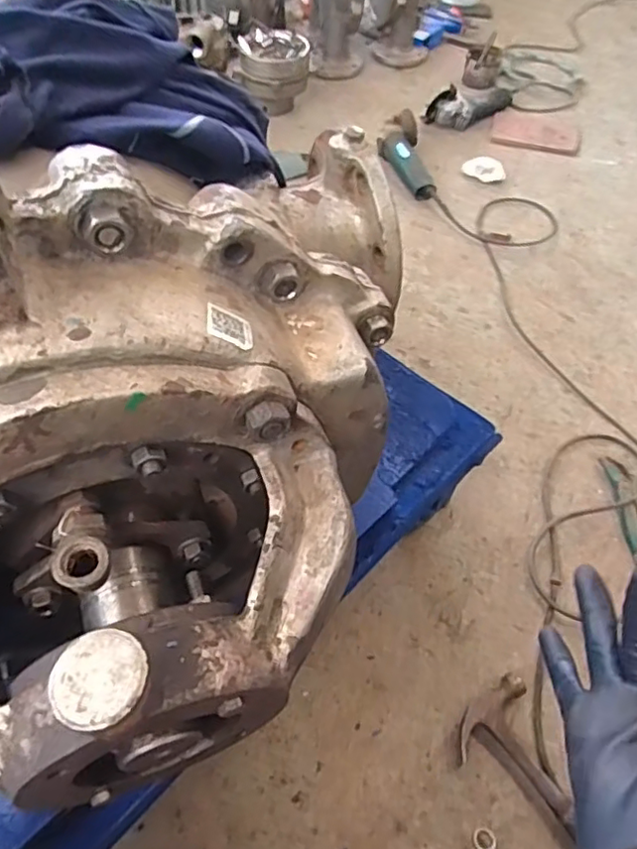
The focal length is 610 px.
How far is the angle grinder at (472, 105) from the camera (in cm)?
171.4
